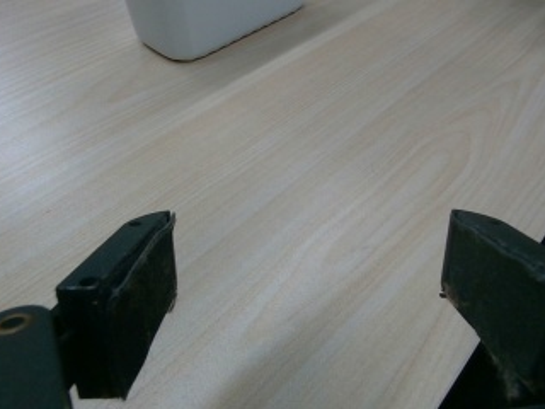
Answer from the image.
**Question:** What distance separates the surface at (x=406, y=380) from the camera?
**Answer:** 13.7 cm

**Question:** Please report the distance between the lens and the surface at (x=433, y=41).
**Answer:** 29.1 cm

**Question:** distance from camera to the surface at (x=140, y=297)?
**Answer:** 7.8 cm

